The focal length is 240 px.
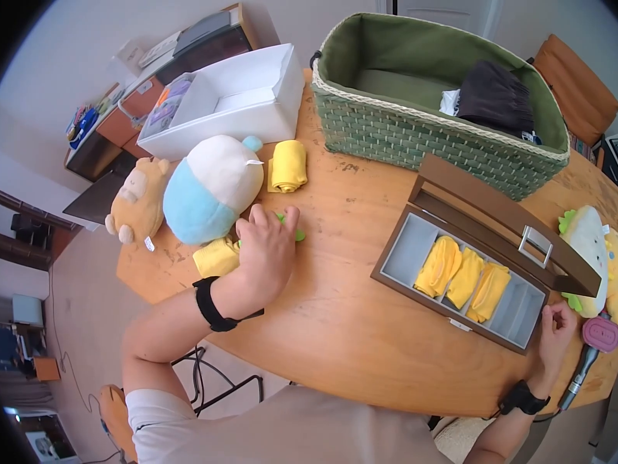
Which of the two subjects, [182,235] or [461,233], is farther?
[182,235]

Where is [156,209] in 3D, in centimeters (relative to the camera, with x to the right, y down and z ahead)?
(-33.3, -5.1, 43.6)

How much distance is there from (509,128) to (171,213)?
1.950 ft

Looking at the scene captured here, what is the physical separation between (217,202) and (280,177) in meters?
0.115

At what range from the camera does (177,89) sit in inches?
17.11

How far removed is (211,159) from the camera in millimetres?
360

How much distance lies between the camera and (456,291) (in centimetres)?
28.2

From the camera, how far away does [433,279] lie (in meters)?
0.284

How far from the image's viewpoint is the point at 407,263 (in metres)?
0.347

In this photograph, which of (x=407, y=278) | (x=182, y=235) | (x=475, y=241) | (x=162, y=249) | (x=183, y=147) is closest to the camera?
(x=475, y=241)

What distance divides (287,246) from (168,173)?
1.196 ft

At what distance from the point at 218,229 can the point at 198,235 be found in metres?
0.039

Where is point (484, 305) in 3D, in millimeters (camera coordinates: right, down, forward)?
(245, 101, 255)

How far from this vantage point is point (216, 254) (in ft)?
1.242

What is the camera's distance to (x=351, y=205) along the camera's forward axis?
0.394 m

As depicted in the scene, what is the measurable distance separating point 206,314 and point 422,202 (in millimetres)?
327

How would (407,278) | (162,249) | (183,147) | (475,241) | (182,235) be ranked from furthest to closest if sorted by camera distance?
(162,249) > (183,147) > (182,235) > (407,278) > (475,241)

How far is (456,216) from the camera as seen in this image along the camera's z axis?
29.7 cm

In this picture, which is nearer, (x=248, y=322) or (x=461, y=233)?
(x=461, y=233)

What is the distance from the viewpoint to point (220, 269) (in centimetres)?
38.1

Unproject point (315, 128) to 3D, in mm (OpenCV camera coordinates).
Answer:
(10, -213, 455)

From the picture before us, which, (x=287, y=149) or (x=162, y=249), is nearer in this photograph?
(x=287, y=149)

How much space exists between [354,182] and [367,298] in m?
0.200
